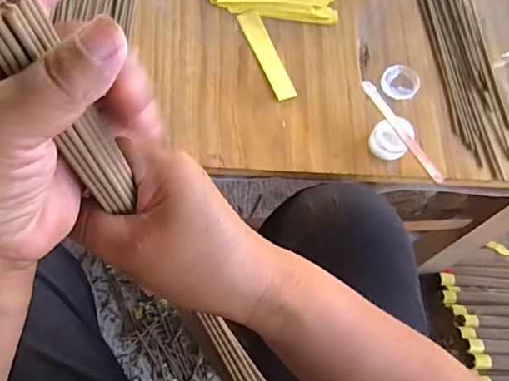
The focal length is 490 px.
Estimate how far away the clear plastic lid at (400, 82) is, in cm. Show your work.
Opposite edges: (379, 82), (420, 82)
Real size ≈ 4.3 cm
Apparent size = 420 - 379 = 41 px
Depth = focal length × real size / apparent size = 490 × 4.3 / 41 = 51.4 cm
